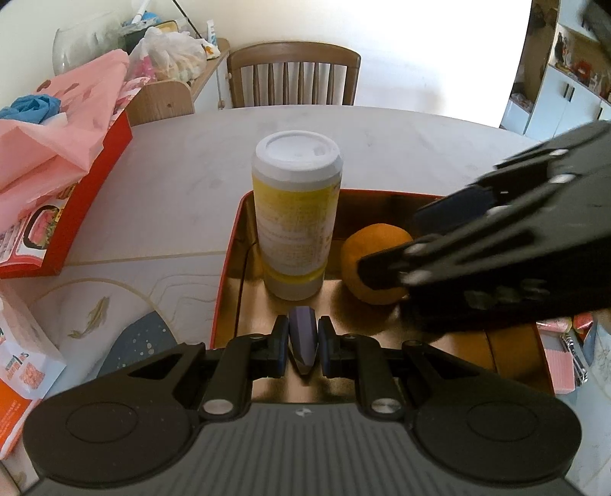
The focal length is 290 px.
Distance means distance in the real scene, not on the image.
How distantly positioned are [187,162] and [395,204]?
25.8 cm

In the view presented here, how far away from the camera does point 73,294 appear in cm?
20.0

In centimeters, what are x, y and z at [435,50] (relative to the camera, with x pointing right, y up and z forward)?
(53.5, 81.7, 83.9)

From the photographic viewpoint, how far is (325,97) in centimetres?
92.6

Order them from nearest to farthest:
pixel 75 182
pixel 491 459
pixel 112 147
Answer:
pixel 491 459, pixel 75 182, pixel 112 147

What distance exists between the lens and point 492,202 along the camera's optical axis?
0.421 ft

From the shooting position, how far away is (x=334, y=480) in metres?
0.039

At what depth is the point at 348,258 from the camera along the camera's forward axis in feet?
0.581

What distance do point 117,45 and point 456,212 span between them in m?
0.760

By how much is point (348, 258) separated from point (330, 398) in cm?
8.9

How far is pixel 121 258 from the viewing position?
228 mm

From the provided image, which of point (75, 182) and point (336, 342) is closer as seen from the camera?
point (336, 342)

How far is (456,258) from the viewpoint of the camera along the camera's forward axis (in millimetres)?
76

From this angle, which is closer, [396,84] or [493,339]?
[493,339]

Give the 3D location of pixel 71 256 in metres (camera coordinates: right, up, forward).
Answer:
(-0.240, -0.003, 0.227)

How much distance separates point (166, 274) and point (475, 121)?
4.778 ft

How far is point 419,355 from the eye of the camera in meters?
0.085

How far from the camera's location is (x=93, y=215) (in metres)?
0.265

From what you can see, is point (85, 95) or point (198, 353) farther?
point (85, 95)

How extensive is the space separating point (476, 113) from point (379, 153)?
1.166 m

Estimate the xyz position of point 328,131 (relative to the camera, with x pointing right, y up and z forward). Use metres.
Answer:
(0.036, 0.171, 0.373)

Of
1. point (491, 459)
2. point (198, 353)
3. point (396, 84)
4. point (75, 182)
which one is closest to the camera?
point (491, 459)

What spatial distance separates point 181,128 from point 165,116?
0.244 feet
